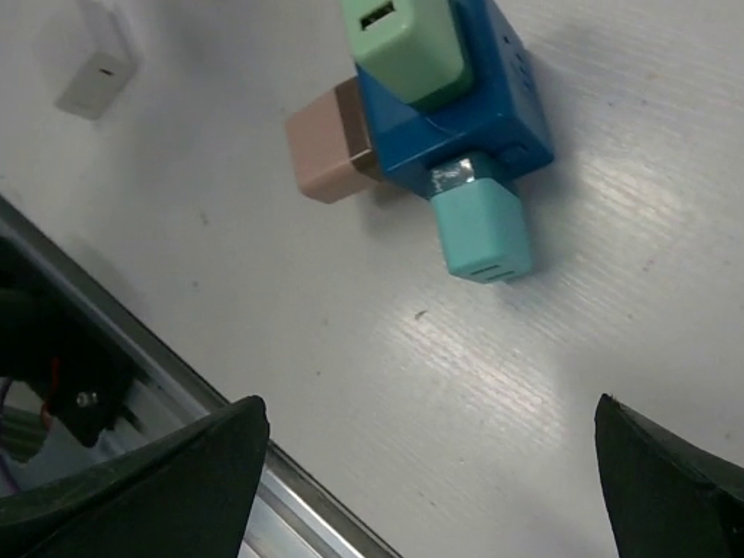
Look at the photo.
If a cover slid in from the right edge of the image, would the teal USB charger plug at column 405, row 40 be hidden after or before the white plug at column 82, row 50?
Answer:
Before
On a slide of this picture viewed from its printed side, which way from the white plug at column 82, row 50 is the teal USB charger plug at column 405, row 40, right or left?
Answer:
Right
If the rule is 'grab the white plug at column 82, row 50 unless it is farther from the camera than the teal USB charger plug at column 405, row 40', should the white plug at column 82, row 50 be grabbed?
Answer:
No
